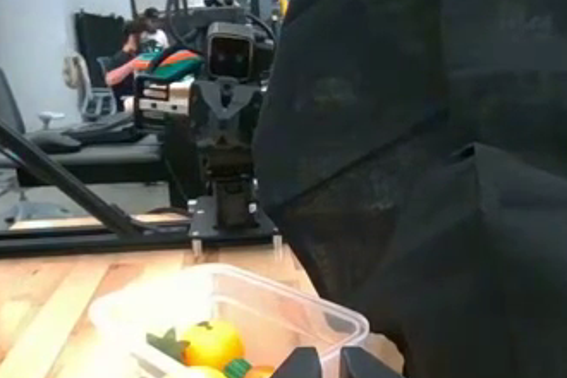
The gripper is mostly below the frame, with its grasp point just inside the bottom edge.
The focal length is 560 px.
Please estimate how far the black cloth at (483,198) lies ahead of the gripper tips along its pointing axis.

roughly 18.1 centimeters

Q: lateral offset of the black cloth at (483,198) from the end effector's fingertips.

right by 8.9 centimeters

